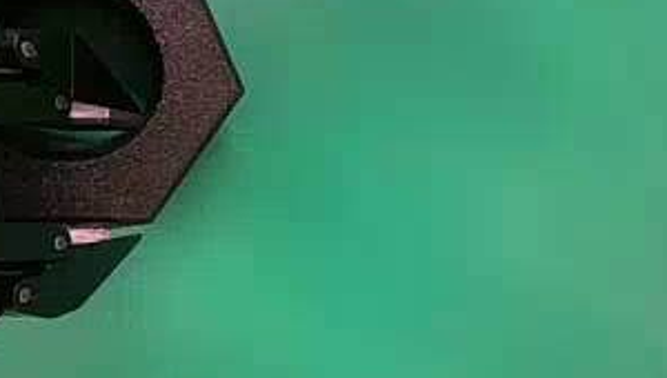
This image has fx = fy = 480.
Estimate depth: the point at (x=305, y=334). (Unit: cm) 22.7 cm
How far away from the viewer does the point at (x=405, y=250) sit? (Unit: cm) 24.1 cm
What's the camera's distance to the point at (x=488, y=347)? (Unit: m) 0.278 m
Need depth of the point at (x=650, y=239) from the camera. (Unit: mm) 319 mm
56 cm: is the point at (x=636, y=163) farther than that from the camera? No
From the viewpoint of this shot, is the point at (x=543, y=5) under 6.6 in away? No
